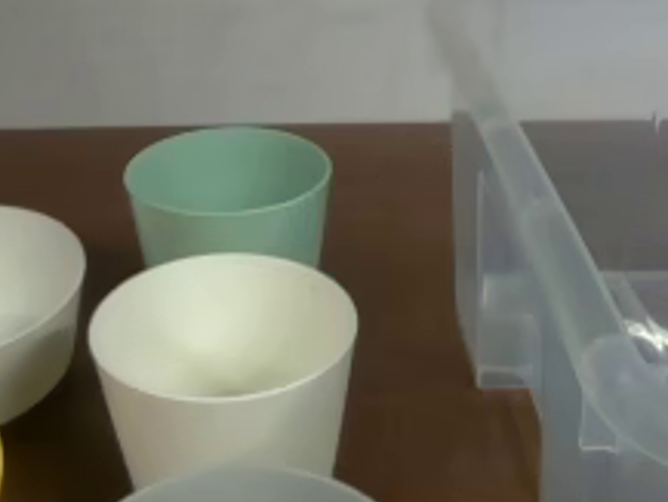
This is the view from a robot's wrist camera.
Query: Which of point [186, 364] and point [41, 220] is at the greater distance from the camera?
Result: point [41, 220]
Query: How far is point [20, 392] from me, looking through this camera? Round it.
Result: 36 centimetres
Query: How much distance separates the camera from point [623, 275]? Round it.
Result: 46 centimetres
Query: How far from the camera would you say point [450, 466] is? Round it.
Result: 36 centimetres
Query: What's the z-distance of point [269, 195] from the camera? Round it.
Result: 41 centimetres
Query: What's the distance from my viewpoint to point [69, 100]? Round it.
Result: 62 centimetres
